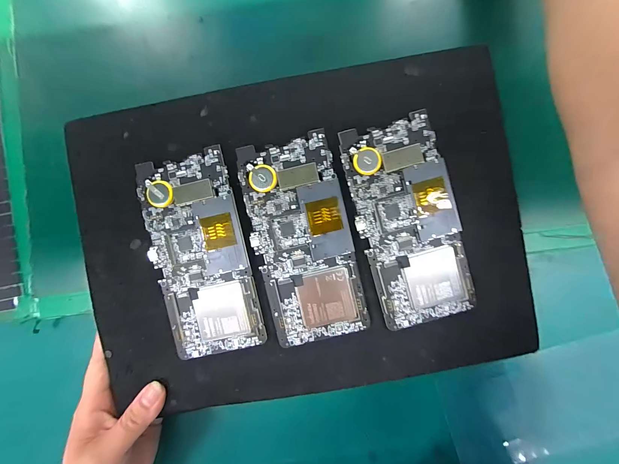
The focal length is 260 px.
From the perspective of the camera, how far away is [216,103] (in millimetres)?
209

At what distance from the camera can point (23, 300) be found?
0.824 feet

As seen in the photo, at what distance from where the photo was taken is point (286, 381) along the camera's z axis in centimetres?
20.9

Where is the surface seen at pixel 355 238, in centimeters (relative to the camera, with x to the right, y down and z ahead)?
(3.5, 0.5, 20.2)

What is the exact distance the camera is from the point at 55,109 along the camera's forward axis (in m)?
0.304

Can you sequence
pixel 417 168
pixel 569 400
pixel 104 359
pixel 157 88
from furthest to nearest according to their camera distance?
pixel 157 88 > pixel 569 400 > pixel 104 359 > pixel 417 168

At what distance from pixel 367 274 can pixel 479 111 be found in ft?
0.516

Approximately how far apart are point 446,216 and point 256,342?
175mm

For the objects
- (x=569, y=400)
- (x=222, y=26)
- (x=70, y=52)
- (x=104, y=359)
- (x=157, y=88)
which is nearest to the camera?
(x=104, y=359)

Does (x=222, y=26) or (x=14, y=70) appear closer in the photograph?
(x=14, y=70)

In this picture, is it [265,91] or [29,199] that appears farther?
[29,199]

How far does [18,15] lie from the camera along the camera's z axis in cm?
27.5

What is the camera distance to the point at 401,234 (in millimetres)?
203

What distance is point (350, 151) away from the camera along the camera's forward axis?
0.200m

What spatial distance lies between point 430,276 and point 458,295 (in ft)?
0.087

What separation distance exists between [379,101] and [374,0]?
60.6 centimetres

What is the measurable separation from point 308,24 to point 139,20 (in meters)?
0.381

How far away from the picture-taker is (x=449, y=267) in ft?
0.667

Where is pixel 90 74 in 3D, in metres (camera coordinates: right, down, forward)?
(-0.307, -0.220, 0.368)

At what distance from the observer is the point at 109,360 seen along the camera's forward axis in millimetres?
219

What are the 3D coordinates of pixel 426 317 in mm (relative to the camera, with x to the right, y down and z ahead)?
(91, 67, 204)

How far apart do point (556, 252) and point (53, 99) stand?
56.8 centimetres

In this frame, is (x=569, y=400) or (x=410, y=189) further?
(x=569, y=400)
